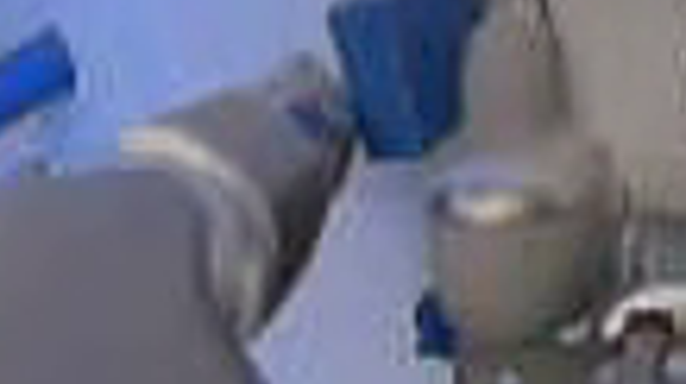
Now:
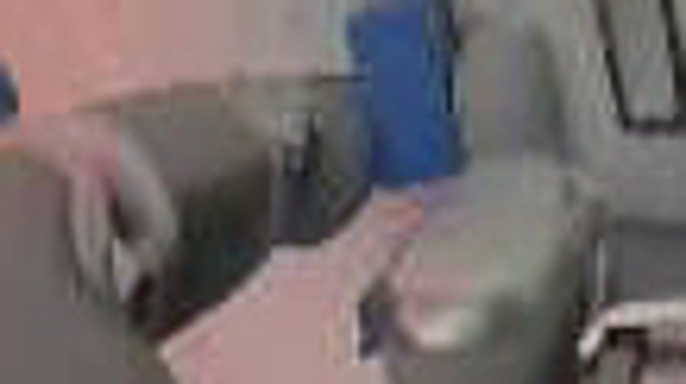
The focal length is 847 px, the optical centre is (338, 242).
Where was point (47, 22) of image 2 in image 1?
out of view
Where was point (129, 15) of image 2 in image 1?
out of view
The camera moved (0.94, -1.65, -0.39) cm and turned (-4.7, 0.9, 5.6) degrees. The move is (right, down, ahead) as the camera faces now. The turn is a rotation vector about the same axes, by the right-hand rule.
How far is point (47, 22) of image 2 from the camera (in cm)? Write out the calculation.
Same point in image 1: out of view, so can't triangulate
Estimated depth ≈ 21.6 cm
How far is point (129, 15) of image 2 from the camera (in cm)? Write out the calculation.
Same point in image 1: out of view, so can't triangulate
Estimated depth ≈ 19.2 cm
